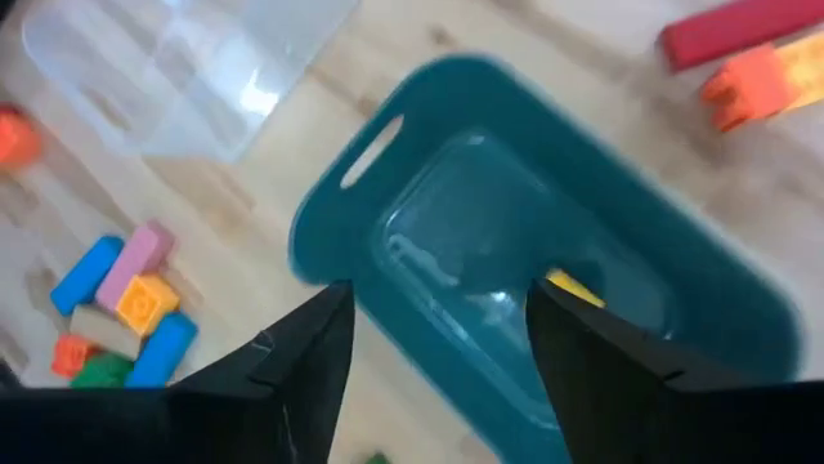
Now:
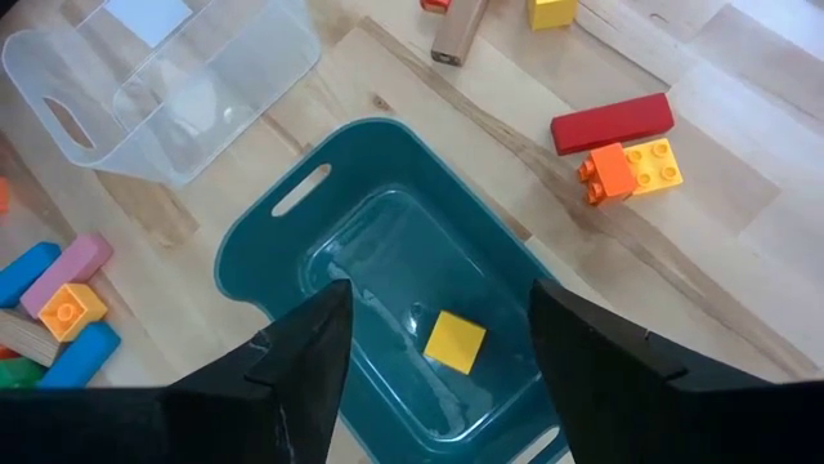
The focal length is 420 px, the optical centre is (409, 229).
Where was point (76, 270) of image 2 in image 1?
[142, 261]
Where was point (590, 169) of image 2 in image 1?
[726, 83]
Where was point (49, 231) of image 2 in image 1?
[108, 223]
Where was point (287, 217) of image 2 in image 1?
[356, 186]
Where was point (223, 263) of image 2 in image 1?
[296, 247]
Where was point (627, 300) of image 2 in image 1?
[773, 244]
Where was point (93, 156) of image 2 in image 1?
[135, 140]
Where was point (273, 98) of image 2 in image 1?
[316, 48]
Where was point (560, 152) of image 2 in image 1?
[676, 68]
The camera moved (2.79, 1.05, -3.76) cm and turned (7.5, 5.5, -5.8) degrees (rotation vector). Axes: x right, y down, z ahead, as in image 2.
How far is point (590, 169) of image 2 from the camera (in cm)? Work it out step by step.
Same point in image 1: (726, 83)
Lens distortion: small
Corrected for the turn = (726, 83) rotated by (-7.5, -5.5, 5.8) degrees = (668, 177)
Disparity in x = 668 - 590 = 78 px
Pixels from centre = 668 - 409 = 259 px
Depth = (focal length · move right - pixels from centre · move ahead) / disparity = (420 · 2.79 - 259 · (-3.76)) / 78 = (1171.8 - (-973.84)) / 78 = 2145.64 / 78 = 27.5 cm
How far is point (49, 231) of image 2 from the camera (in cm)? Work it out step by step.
Same point in image 1: (108, 223)
Lens distortion: small
Corrected for the turn = (108, 223) rotated by (-7.5, -5.5, 5.8) degrees = (41, 245)
Disparity in y = 245 - 231 = 14 px
Pixels from centre = 245 - 229 = 16 px
Depth = (focal length · move down - pixels from centre · move ahead) / disparity = (420 · 1.05 - 16 · (-3.76)) / 14 = (441 - (-60.16)) / 14 = 501.16 / 14 = 35.8 cm
